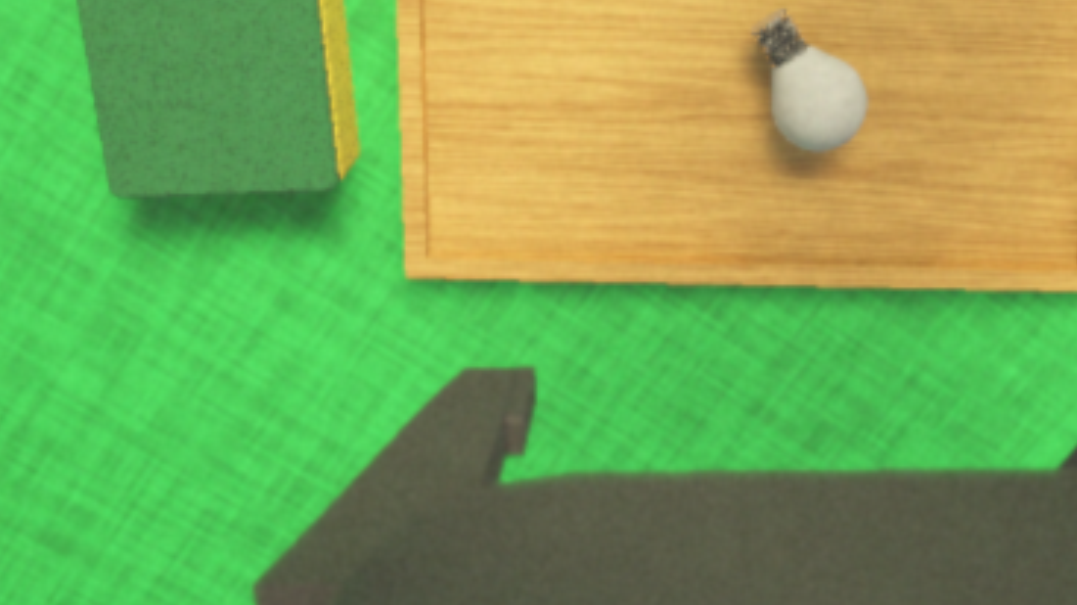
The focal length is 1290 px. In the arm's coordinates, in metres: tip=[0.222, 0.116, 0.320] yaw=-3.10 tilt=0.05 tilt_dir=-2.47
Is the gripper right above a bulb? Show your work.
Bulb: at (808, 86)
Going straight down, the gripper lands at: (734, 42)
Gap right in the image ≈ 0.021 m
Gap up in the image ≈ -0.009 m
Image right, in the arm's axes = (cos(yaw), sin(yaw)) = (cos(-3.10), sin(-3.10)) = (-0.999, -0.042)
Image up, in the arm's axes = (-sin(yaw), cos(yaw)) = (0.042, -0.999)
Move = gap right × image right + gap up × image up = 0.021 × (-0.999, -0.042) + (-0.009) × (0.042, -0.999) = (-0.021, 0.008) m
Target = tip + move = (0.222, 0.116) + (-0.021, 0.008) = (0.201, 0.124) m
Distance to move = √((-0.021)² + 0.008²) = 0.022 m
Lined up (within 0.02 m)? 0.022 ≥ 0.02, so no
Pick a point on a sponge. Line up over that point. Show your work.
Sponge: at (209, 10)
Going straight down, the gripper lands at: (734, 42)
Gap right in the image ≈ -0.156 m
Gap up in the image ≈ 0.017 m
Image right, in the arm's axes = (cos(yaw), sin(yaw)) = (cos(-3.10), sin(-3.10)) = (-0.999, -0.042)
Image up, in the arm's axes = (-sin(yaw), cos(yaw)) = (0.042, -0.999)
Move = gap right × image right + gap up × image up = -0.156 × (-0.999, -0.042) + 0.017 × (0.042, -0.999) = (0.157, -0.010) m
Target = tip + move = (0.222, 0.116) + (0.157, -0.010) = (0.379, 0.106) m
Distance to move = √(0.157² + (-0.010)²) = 0.157 m
Lined up before the move (within 0.02 m)? 0.157 ≥ 0.02, so no
